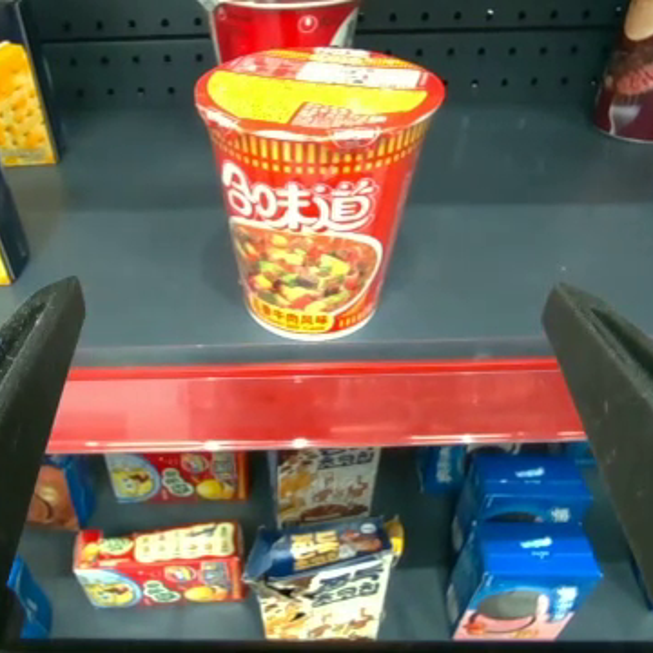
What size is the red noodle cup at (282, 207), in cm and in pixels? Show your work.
Real span ≈ 11.1 cm
Edge pixels: (250, 309), (333, 49)
Span in the image = √((333 - 250)² + (309 - 49)²) = 273 px
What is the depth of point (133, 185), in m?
0.36
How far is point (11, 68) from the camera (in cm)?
34.0
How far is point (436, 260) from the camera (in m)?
0.29
